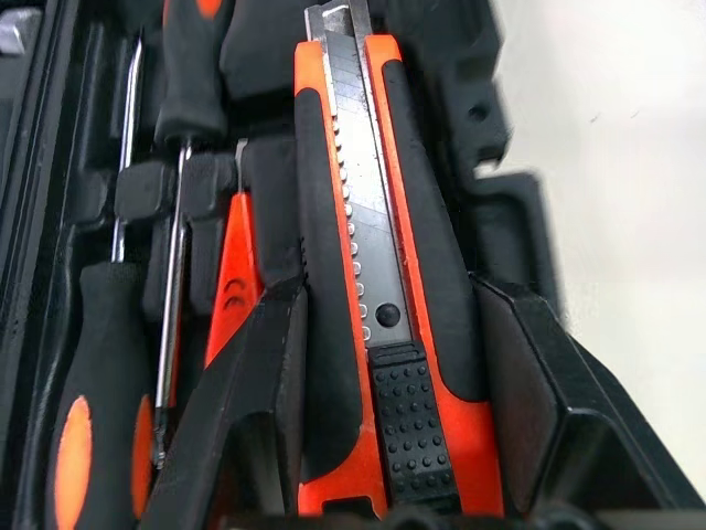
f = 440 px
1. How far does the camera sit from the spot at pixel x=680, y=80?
12.1cm.
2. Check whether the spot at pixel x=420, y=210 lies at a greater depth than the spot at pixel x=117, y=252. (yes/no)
No.
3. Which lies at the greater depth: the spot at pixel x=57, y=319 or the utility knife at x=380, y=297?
The spot at pixel x=57, y=319.
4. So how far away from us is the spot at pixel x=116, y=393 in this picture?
11.1cm.
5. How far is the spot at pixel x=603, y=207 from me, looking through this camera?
11.6cm.
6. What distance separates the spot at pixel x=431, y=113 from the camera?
11.2cm.
